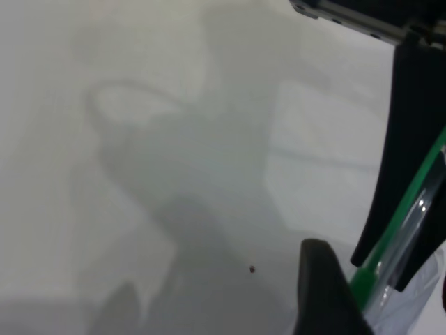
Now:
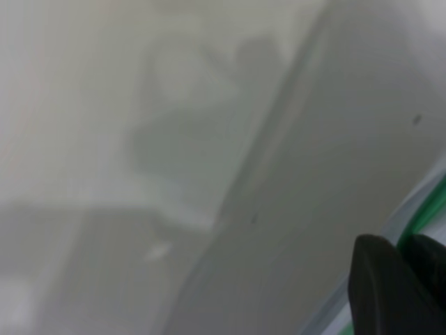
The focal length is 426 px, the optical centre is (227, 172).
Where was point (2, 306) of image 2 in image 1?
out of view
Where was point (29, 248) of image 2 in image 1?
out of view
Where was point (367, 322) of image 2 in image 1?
on the gripper
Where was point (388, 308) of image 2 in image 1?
on the gripper
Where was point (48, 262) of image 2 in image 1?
out of view
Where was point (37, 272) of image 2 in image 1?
out of view
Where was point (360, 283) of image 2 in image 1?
on the gripper
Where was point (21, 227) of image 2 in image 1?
out of view
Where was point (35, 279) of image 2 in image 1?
out of view
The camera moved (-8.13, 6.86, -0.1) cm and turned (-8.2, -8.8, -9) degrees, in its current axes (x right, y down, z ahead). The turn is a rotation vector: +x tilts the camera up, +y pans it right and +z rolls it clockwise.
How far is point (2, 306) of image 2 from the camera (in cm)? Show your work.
In image 1: out of view, so can't triangulate
Estimated depth: about 21.1 cm
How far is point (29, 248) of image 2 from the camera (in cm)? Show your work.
In image 1: out of view, so can't triangulate
Estimated depth: about 21.8 cm
